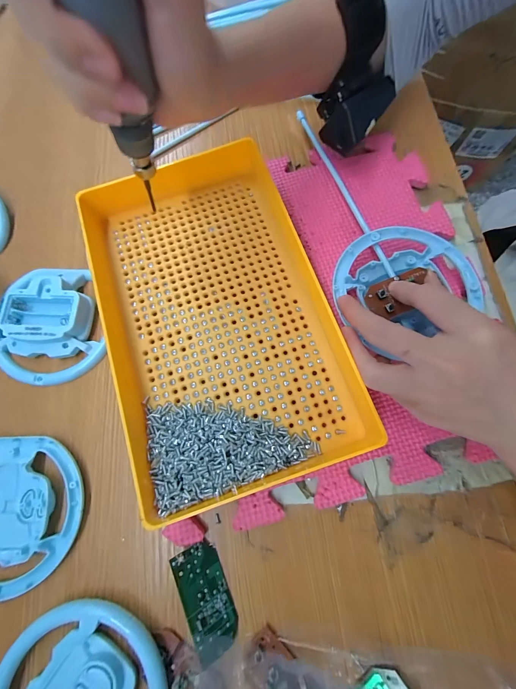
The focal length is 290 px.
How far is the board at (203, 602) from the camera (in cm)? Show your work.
Edge pixels: (189, 546), (223, 653)
Physical size: about 7.1 cm
Apparent size = sqrt((223 - 189)^2 + (653 - 546)^2) = 112 px
Depth = focal length * physical size / apparent size = 290 * 7.1 / 112 = 18.4 cm
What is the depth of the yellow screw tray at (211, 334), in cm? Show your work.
Edge pixels: (159, 169), (273, 488)
Physical size: about 25.1 cm
Apparent size = sqrt((273 - 159)^2 + (488 - 169)^2) = 339 px
Depth = focal length * physical size / apparent size = 290 * 25.1 / 339 = 21.5 cm
